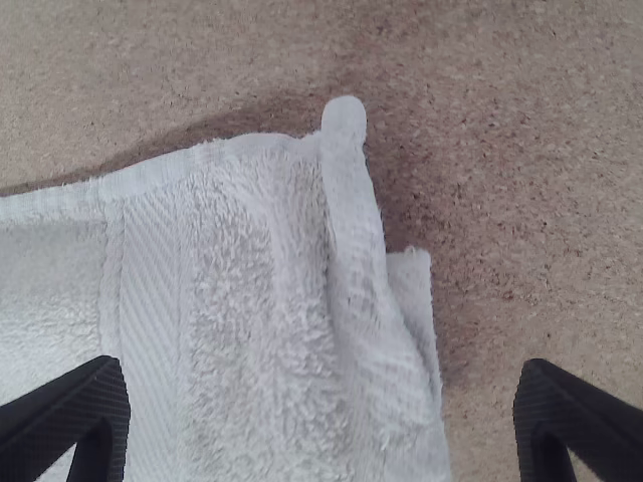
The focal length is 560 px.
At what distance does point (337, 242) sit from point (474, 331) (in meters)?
0.046

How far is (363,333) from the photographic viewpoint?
129mm

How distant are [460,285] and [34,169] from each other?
0.442 ft

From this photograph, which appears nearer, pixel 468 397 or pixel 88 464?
pixel 88 464

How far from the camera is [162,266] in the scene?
0.489 ft

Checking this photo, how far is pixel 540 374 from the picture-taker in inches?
3.47

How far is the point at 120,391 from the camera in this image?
9.6 cm

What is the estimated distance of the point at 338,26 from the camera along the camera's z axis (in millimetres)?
136

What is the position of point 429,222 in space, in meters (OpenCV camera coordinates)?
(0.026, -0.008, 0.141)

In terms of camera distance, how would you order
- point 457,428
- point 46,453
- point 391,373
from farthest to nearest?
point 457,428
point 391,373
point 46,453

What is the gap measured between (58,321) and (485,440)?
136 millimetres

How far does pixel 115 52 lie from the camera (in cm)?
14.4

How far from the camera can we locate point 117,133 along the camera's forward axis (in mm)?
148

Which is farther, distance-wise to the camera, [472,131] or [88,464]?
[472,131]

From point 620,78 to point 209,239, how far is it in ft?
0.409

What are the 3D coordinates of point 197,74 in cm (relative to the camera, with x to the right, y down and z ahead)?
(-3.6, -5.0, 14.3)

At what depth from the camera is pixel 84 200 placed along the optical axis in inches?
5.92

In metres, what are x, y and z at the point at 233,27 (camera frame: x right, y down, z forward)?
(-0.026, -0.062, 0.139)

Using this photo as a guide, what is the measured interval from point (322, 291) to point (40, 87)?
0.112m

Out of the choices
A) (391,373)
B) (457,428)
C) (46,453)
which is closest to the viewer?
(46,453)

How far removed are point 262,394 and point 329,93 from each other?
82mm

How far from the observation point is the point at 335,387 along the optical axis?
0.136 metres

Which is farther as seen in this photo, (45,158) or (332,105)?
(45,158)
